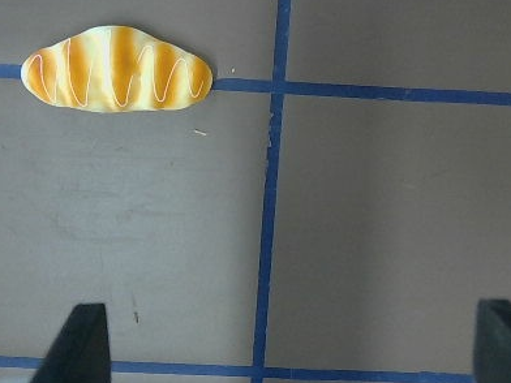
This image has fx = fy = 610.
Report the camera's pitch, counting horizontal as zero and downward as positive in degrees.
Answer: about 76 degrees
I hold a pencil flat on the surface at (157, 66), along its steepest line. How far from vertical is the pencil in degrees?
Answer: about 72 degrees
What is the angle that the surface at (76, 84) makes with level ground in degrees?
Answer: about 6 degrees
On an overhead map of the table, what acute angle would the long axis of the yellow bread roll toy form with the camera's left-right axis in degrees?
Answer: about 0 degrees
